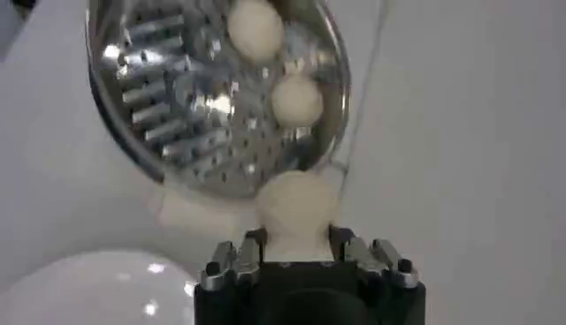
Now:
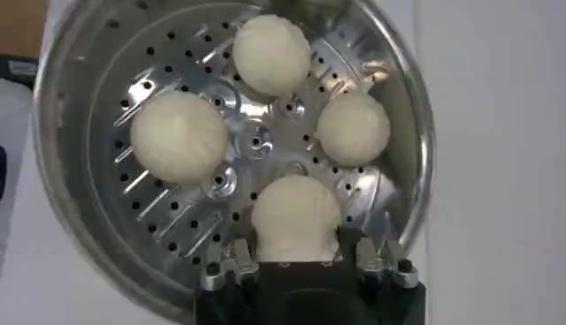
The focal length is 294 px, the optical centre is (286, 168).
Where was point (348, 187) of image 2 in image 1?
[282, 143]
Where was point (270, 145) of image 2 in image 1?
[236, 88]
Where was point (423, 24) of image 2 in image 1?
[376, 66]
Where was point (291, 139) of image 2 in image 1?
[251, 93]
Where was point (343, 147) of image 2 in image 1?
[286, 109]
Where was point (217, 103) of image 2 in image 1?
[207, 47]
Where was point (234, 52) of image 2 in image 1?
[230, 17]
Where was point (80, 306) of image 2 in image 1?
[26, 174]
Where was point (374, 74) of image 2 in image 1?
[322, 69]
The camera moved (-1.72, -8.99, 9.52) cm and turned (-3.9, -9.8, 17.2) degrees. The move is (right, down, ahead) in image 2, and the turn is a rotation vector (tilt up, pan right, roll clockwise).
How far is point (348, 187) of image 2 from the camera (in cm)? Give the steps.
In image 1: (282, 143)
Lens distortion: small
With the camera's turn undone = (282, 143) rotated by (3.9, 9.8, -17.2) degrees = (322, 117)
Disparity in y = 117 - 187 = -70 px
Pixels from centre = 117 - 168 = -51 px
Depth = (focal length × move down - pixels from centre × move ahead) / disparity = (294 × (-8.99) - (-51) × 9.52) / (-70) = (-2643.06 - (-485.52)) / (-70) = -2157.54 / (-70) = 30.8 cm
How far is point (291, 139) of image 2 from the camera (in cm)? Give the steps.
In image 1: (251, 93)
Lens distortion: small
With the camera's turn undone = (251, 93) rotated by (3.9, 9.8, -17.2) degrees = (277, 79)
Disparity in y = 79 - 139 = -60 px
Pixels from centre = 79 - 168 = -89 px
Depth = (focal length × move down - pixels from centre × move ahead) / disparity = (294 × (-8.99) - (-89) × 9.52) / (-60) = (-2643.06 - (-847.28)) / (-60) = -1795.78 / (-60) = 29.9 cm
